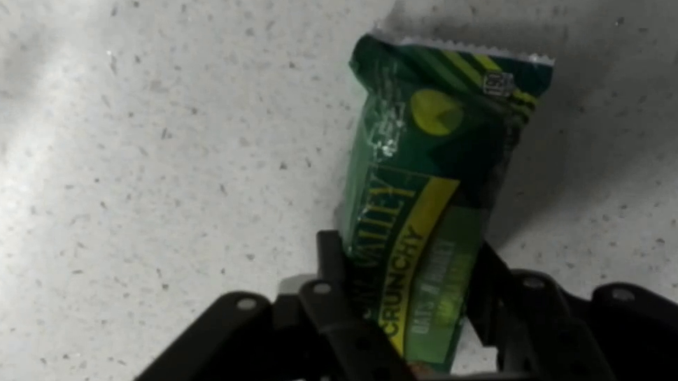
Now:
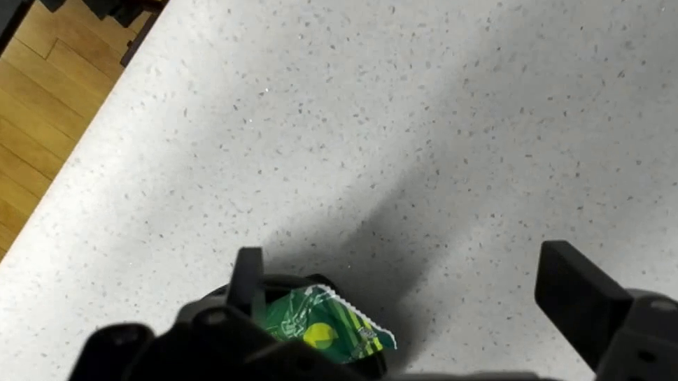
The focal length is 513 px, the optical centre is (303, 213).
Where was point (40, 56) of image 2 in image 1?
out of view
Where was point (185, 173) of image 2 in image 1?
out of view
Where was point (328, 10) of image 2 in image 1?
out of view
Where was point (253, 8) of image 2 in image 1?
out of view
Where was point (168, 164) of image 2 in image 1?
out of view
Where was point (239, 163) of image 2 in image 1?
out of view
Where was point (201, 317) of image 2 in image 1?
on the gripper
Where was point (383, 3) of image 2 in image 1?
out of view
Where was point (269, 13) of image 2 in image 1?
out of view
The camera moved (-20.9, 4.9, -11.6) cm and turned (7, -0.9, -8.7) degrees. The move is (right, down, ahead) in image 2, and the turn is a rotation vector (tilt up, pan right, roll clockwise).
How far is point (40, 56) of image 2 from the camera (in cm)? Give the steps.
Match in image 1: out of view, so can't triangulate
Depth by eye ≈ 109.1 cm
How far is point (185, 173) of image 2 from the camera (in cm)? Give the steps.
Match in image 1: out of view, so can't triangulate
Depth by eye ≈ 29.9 cm
